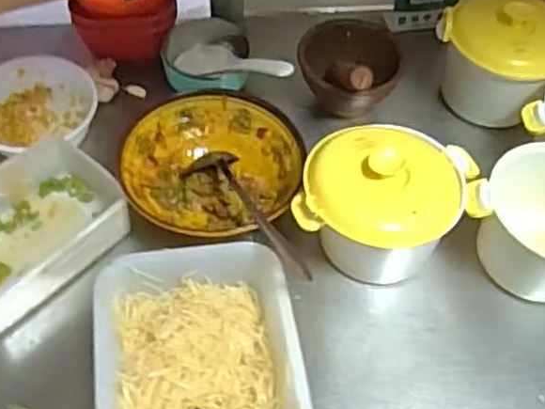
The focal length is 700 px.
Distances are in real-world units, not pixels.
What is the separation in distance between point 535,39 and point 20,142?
0.710 m

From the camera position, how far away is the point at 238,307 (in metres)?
0.808

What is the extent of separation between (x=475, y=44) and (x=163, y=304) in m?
0.561

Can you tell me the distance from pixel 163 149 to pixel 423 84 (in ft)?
1.472

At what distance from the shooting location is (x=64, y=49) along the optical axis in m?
1.140

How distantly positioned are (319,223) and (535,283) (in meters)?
0.290

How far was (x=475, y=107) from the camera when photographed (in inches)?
40.29

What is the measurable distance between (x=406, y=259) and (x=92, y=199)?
0.407 m

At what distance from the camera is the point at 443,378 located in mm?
798

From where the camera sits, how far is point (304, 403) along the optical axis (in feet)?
2.266

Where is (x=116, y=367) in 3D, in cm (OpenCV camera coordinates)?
(-16.3, 17.1, 73.2)

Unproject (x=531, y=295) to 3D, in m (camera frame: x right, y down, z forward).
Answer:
(0.318, 0.112, 0.849)

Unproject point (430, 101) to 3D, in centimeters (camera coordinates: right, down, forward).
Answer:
(24.9, -16.2, 109.7)

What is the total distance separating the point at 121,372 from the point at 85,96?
0.456m

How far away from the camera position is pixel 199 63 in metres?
1.051

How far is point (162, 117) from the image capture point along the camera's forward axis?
905mm

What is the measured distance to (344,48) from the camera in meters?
1.005

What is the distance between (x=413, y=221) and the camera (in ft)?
2.510
